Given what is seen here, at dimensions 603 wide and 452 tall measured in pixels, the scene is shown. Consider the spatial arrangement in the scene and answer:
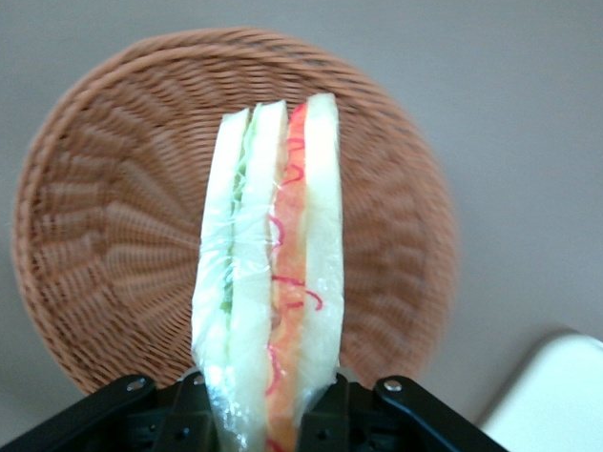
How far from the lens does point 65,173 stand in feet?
0.822

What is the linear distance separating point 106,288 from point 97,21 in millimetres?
201

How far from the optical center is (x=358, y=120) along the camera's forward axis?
233 millimetres

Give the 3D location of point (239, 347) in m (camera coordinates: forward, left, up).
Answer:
(0.102, 0.017, -0.034)

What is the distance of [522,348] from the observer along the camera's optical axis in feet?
0.999

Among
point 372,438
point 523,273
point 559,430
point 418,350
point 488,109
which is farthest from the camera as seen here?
point 559,430

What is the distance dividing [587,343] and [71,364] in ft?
1.311

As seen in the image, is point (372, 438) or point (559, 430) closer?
point (372, 438)

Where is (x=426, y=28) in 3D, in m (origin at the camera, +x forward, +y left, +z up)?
(0.264, -0.090, 0.141)

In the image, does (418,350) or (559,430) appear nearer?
(418,350)

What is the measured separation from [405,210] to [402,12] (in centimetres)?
14.2

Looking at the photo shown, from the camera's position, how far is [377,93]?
0.714ft

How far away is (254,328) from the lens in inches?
4.06

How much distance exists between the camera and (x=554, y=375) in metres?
0.305

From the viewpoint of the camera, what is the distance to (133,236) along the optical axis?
289 mm

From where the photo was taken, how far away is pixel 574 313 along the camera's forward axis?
0.297 meters

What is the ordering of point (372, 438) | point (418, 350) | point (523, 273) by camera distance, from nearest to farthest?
point (372, 438) < point (418, 350) < point (523, 273)

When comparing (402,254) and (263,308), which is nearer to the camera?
(263,308)

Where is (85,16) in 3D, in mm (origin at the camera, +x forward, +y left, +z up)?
(272, 158, 153)

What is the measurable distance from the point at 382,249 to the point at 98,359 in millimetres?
228

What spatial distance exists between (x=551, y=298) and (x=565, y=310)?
1.6 cm

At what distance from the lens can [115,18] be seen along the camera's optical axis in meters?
0.272

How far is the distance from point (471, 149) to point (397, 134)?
9.1 cm
